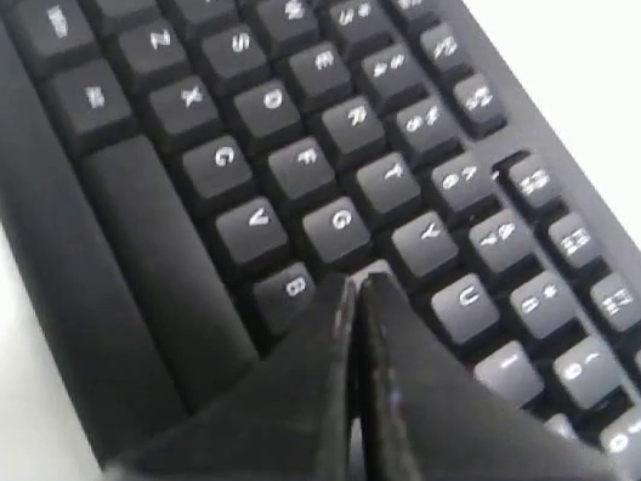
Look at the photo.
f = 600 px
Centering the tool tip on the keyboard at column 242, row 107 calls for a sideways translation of 2.9 centimeters left.
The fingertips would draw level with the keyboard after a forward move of 5.5 centimeters.
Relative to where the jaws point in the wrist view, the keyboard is 3.6 centimeters up.
